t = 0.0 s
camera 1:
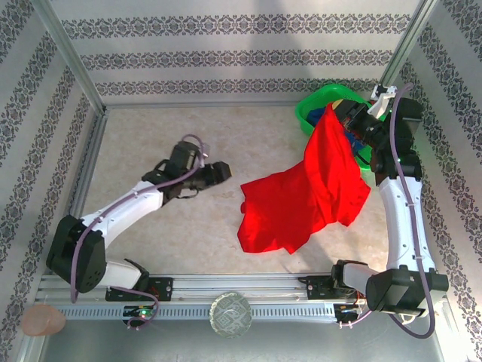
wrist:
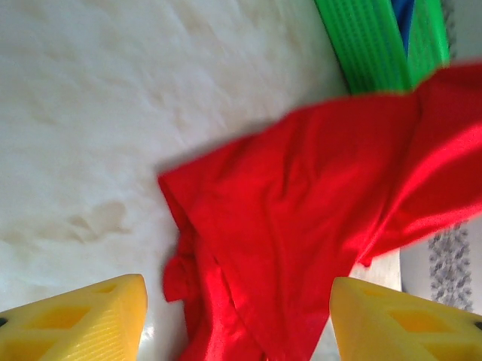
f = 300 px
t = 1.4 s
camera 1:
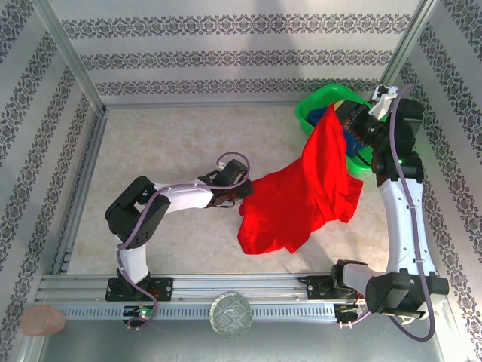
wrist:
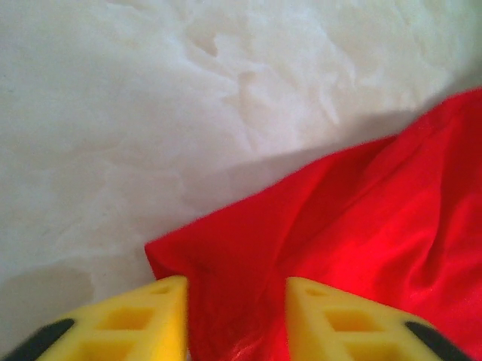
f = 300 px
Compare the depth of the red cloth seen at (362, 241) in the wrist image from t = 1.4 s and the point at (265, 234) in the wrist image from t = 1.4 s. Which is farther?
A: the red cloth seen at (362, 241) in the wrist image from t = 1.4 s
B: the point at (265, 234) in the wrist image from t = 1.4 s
A
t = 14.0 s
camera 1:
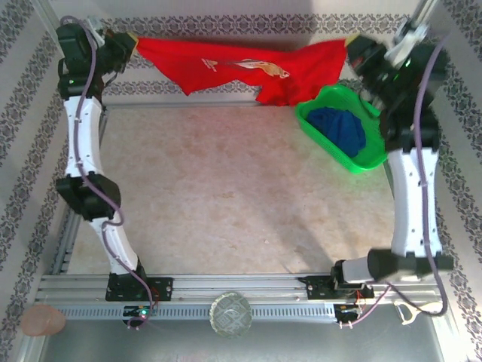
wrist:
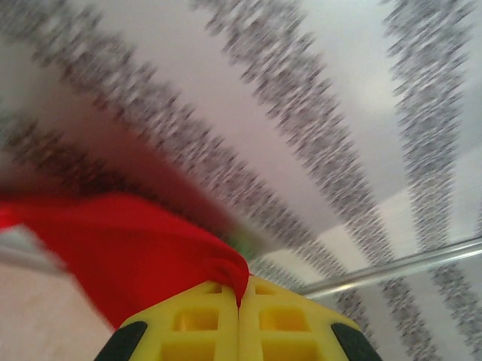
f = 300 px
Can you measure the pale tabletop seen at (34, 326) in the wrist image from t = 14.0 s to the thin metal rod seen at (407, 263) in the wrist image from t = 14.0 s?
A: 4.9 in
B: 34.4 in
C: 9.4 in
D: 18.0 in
B
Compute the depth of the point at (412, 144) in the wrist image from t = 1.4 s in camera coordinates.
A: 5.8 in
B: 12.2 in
A
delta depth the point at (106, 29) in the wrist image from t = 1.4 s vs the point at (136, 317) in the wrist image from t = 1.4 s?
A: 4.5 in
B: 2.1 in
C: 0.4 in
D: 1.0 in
D
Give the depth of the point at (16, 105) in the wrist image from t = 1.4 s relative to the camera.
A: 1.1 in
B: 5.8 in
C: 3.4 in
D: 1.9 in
C
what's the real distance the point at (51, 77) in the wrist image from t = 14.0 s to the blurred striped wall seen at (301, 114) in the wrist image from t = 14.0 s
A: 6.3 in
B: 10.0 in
B
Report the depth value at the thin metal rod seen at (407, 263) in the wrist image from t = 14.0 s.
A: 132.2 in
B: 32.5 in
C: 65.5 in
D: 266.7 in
B
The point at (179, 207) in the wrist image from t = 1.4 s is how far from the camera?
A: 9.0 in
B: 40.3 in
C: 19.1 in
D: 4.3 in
D
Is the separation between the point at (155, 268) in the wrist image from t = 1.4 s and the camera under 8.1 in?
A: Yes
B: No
A
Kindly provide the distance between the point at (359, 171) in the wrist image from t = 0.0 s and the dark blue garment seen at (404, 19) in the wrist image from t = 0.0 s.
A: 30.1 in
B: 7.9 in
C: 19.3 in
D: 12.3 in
D
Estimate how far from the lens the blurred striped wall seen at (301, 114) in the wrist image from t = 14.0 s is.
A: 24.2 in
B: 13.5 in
B
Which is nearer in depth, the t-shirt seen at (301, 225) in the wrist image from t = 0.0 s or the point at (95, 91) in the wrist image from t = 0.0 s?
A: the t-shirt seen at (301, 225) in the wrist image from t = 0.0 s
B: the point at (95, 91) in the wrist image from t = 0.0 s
B
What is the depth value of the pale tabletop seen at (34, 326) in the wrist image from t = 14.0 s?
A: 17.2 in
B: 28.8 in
A
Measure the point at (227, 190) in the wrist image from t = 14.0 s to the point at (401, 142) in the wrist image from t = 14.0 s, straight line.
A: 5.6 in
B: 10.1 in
B
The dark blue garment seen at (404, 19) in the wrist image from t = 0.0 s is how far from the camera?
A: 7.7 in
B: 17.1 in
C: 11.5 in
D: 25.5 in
B
